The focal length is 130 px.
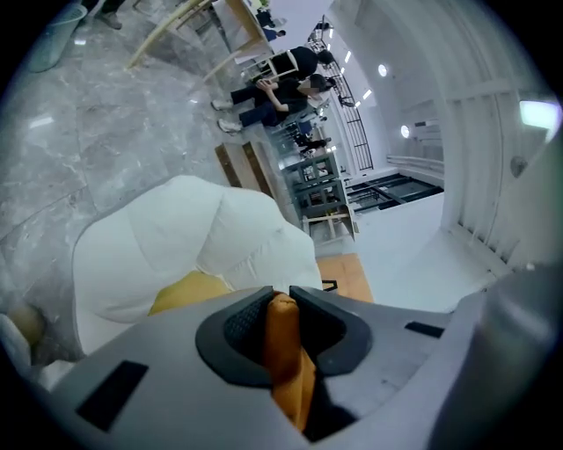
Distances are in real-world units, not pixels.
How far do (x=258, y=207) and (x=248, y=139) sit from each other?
1443 mm

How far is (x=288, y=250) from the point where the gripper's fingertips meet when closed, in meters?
0.374

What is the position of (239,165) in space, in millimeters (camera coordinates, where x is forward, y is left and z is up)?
(1075, 344, 502)

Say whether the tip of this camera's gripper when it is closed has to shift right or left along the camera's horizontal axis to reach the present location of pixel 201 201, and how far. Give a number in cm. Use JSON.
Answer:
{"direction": "left", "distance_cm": 19.6}

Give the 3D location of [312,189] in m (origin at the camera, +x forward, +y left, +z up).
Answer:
(1.998, -0.515, 0.531)

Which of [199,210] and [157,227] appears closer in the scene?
[157,227]

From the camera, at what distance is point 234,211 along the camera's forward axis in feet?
1.156

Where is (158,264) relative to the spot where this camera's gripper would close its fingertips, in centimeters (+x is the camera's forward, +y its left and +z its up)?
(11.6, 27.2, -3.8)

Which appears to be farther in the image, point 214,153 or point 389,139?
point 389,139

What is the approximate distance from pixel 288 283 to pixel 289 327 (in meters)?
0.457

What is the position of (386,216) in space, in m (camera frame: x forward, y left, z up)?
(2.322, -2.215, 0.142)

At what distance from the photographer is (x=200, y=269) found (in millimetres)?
404

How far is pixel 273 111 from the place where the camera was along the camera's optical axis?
1.085m

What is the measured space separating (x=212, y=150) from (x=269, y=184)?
0.652 meters

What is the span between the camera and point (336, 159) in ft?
5.856

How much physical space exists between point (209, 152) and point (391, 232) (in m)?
2.780

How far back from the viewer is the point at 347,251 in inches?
78.74

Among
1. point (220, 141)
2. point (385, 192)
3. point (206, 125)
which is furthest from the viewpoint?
point (385, 192)

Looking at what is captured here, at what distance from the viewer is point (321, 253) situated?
202.5 centimetres

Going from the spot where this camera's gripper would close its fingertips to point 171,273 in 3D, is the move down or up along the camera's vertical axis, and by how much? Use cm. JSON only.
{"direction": "down", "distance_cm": 7.0}

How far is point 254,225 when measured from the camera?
0.399 metres

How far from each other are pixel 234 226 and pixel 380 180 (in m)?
7.008

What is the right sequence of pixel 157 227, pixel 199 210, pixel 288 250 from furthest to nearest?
pixel 288 250 > pixel 199 210 > pixel 157 227

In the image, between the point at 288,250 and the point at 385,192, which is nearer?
the point at 288,250

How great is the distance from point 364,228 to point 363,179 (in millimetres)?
4455

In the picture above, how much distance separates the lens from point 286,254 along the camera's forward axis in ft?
1.573

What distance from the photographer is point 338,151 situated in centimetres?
577.4
